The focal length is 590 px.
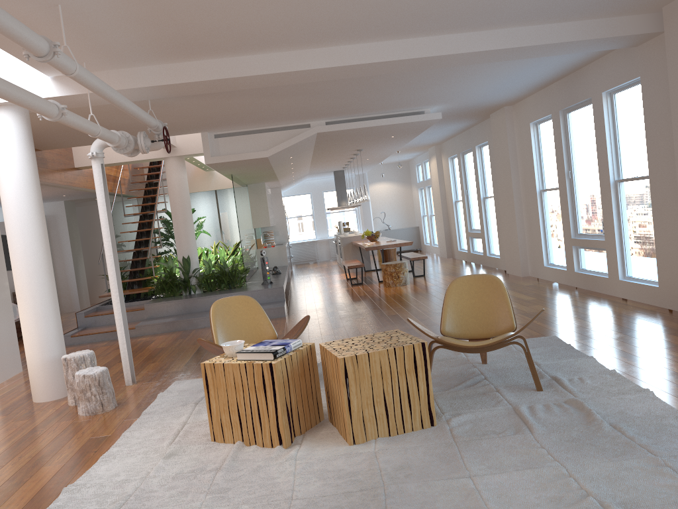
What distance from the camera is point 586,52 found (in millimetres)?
6181

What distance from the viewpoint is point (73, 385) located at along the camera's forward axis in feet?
16.3

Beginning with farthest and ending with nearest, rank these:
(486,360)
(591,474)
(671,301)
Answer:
(671,301)
(486,360)
(591,474)

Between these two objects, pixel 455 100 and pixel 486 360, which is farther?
pixel 455 100

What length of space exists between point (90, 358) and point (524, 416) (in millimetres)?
3604

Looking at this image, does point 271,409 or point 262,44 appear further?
point 262,44

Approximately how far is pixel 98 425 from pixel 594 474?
11.2ft

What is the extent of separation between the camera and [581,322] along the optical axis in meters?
5.75

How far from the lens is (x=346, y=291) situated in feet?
33.5

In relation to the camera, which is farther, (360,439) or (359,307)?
(359,307)

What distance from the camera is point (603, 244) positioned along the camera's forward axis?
6972mm

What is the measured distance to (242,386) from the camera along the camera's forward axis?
11.6ft

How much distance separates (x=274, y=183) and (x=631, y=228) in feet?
28.7

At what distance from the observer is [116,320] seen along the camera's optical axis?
541 centimetres

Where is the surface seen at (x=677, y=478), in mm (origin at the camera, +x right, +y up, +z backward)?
(1471, -972, -2555)

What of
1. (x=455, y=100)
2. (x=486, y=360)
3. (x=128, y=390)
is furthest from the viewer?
(x=455, y=100)

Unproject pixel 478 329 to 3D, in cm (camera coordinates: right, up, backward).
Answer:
(105, -56, -441)

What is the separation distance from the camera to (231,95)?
615cm

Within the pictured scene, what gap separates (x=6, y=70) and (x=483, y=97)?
5.81 metres

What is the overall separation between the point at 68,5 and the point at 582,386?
4072mm

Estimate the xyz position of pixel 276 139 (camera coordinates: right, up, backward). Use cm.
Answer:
(-89, 164, -840)

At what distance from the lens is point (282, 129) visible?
27.7ft

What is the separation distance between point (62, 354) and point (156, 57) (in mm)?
2769
